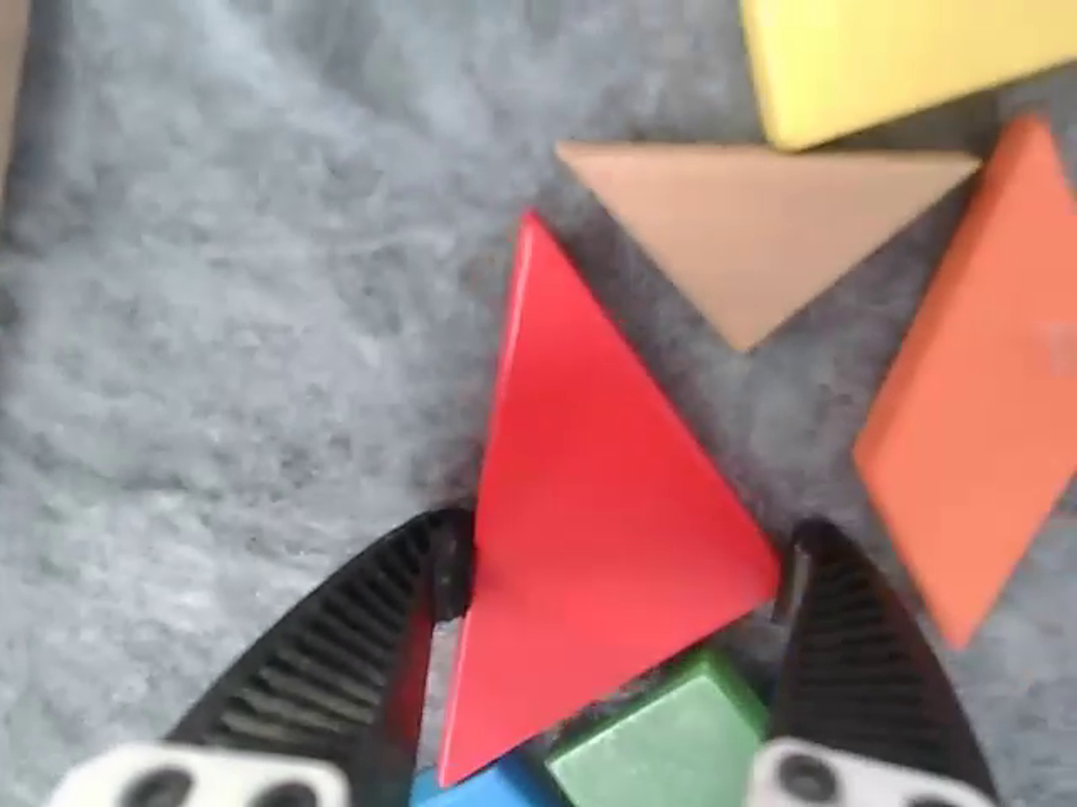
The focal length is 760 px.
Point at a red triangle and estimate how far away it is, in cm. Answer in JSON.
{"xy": [623, 553], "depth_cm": 11.2}
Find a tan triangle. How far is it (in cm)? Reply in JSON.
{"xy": [753, 227], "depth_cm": 9.1}
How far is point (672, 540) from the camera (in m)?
0.111
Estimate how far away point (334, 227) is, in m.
0.099
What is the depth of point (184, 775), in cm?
7.1
